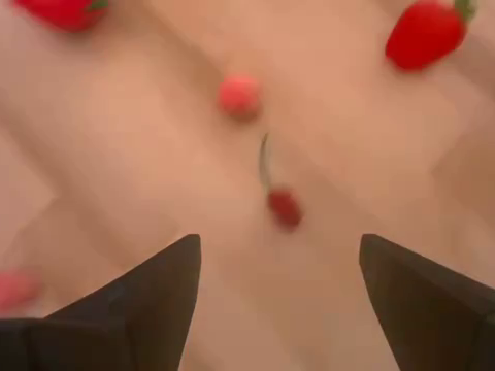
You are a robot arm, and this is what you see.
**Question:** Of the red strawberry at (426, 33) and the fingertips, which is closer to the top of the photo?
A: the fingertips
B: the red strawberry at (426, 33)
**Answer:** B

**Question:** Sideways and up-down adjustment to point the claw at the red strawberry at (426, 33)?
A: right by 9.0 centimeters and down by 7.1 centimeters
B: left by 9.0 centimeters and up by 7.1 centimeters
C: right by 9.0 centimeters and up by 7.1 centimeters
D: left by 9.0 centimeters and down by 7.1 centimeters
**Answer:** C

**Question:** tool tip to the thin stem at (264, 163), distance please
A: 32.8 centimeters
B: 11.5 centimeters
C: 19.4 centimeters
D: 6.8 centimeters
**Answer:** B

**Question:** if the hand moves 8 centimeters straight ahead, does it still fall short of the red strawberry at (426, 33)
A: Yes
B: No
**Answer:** A

